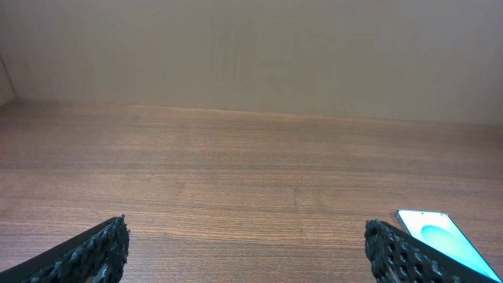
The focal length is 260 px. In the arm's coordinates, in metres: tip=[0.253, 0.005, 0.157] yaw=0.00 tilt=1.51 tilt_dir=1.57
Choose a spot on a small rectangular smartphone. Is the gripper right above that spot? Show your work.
Small rectangular smartphone: pixel (430, 226)
Spot straight below the gripper: below the picture
Offset right in the picture ≈ 0.242 m
Offset up in the picture ≈ 0.163 m
Picture right, in the arm's axes = (cos(yaw), sin(yaw)) = (cos(0.00), sin(0.00)) = (1.000, 0.000)
Picture up, in the arm's axes = (-sin(yaw), cos(yaw)) = (0.000, 1.000)
Move = offset right * picture right + offset up * picture up = 0.242 * (1.000, 0.000) + 0.163 * (0.000, 1.000) = (0.242, 0.163) m
Target = tip + move = (0.253, 0.005) + (0.242, 0.163) = (0.495, 0.168) m
Length of the move = sqrt(0.242^2 + 0.163^2) = 0.292 m
Lined up (within 0.02 m)? 0.292 >= 0.02, so no
